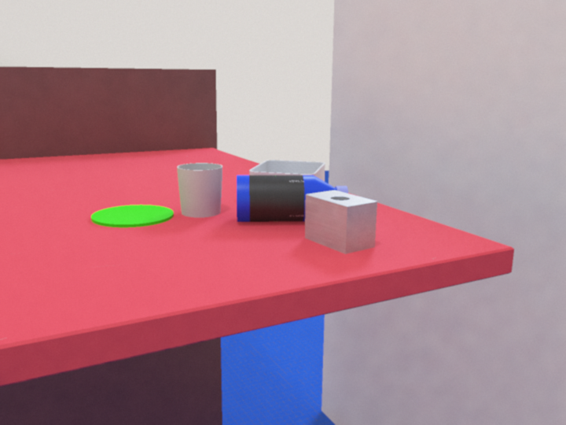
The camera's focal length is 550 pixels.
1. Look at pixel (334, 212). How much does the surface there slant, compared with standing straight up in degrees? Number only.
0
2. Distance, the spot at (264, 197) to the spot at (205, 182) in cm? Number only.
8.5
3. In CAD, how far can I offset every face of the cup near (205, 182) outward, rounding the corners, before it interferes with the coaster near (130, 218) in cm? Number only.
1.0
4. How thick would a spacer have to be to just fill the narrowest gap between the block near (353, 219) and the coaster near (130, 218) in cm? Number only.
17.9
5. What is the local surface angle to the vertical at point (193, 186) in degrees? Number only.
3
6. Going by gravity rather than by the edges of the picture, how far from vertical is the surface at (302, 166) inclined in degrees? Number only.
0
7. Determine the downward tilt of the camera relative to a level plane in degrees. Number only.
14
